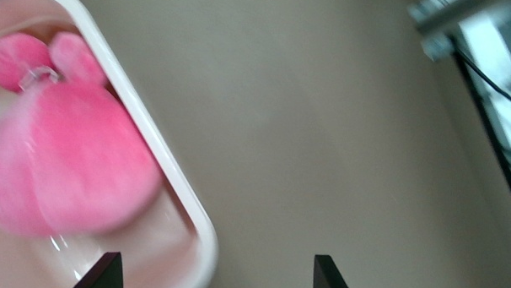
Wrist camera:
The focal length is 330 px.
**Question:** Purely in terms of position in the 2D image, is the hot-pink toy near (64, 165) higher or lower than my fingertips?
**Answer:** In the 2D image, the hot-pink toy near (64, 165) appears higher than the fingertips.

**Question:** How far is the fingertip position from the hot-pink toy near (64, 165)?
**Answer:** Looks like 20.7 cm.

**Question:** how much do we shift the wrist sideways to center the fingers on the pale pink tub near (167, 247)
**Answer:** 8.1 cm left, approximately.

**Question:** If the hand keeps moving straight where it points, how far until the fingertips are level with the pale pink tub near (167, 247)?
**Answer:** It's 23.0 cm.

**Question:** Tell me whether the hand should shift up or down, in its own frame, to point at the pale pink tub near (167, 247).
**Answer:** It's down in the gripper's frame.

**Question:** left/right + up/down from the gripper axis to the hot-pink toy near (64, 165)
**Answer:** The gripper should go 15.2 cm left and 2.4 cm up.

